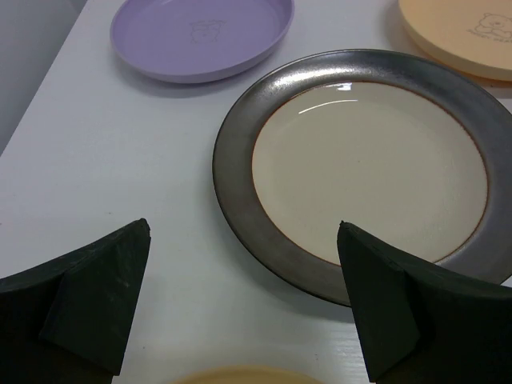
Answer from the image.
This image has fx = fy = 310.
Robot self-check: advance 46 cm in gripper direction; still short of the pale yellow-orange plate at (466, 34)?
nope

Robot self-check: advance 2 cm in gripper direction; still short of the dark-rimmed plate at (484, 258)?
nope

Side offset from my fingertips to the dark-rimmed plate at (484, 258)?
right by 143 mm

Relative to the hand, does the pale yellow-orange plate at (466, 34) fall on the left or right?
right

